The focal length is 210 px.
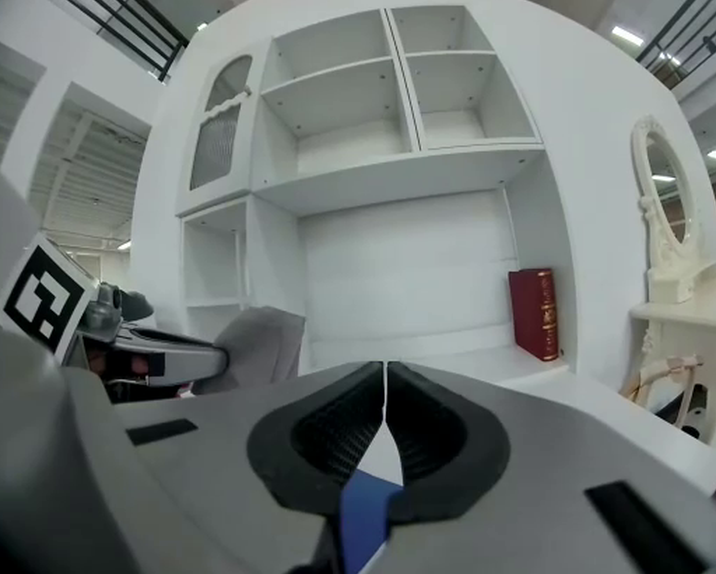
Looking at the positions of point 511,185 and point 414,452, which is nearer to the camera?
point 414,452

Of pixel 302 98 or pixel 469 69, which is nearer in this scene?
pixel 469 69

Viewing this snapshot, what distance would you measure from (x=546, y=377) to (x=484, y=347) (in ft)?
0.725

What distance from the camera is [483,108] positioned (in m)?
0.467

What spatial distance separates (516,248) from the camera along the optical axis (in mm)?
536

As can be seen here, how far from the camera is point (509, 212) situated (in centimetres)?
53.3

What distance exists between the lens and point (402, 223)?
2.079 feet

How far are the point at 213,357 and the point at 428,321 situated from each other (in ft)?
1.884

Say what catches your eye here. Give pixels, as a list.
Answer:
- book [364, 514]

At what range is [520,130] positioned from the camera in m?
0.337

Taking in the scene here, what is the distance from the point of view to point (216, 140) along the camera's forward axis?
48.3cm

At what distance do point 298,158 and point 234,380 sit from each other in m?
0.758

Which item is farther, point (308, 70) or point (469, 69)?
point (308, 70)

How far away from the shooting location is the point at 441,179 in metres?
0.479

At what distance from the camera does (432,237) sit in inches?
24.16

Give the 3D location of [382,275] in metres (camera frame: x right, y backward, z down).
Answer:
(0.076, -0.659, -0.037)

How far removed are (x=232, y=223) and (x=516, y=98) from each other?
880 mm

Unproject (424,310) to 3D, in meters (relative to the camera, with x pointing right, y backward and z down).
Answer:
(0.204, -0.634, 0.074)
